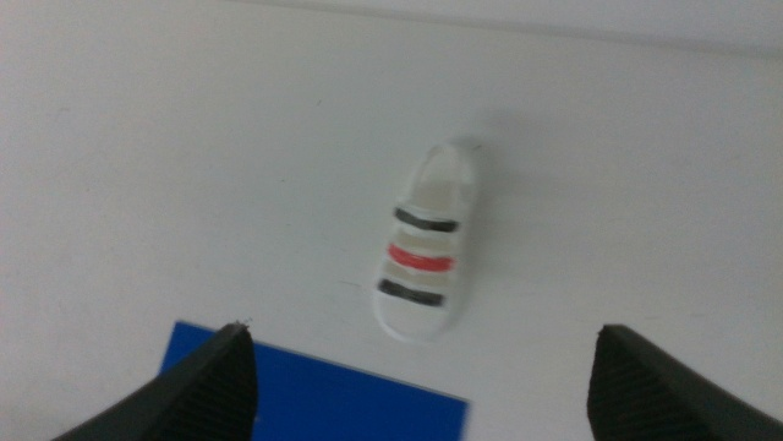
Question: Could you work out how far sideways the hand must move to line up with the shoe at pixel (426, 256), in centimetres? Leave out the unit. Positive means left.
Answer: -1.4

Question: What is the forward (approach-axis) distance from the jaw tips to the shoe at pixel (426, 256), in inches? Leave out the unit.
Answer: 8.2

